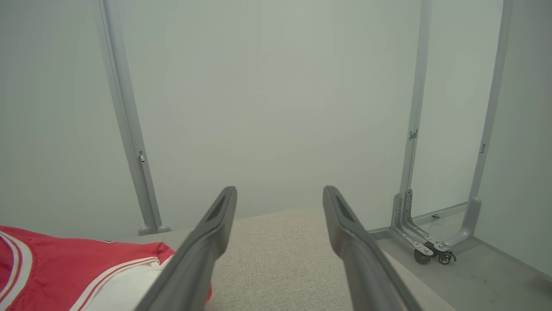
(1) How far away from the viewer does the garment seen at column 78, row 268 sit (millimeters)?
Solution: That's 278 mm.
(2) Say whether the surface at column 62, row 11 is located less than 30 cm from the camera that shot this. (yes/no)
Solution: no
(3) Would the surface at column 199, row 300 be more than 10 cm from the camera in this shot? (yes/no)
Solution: no
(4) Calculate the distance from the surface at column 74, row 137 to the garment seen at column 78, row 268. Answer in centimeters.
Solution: I get 51.3 cm.
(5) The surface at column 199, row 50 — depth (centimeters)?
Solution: 62.3 cm.
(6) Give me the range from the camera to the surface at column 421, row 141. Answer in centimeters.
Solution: It's roughly 86.7 cm from the lens.
